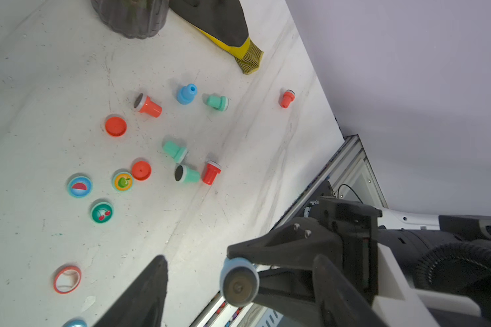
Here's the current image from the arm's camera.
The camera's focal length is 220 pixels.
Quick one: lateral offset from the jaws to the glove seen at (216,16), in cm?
Left: 5.1cm.
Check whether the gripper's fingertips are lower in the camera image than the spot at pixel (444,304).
No.
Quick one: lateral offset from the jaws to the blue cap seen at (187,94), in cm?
Left: 8.8cm.
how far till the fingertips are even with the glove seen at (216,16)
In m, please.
0.417m.
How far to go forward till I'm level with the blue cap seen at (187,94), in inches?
11.3in.
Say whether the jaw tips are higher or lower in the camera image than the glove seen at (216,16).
Lower.
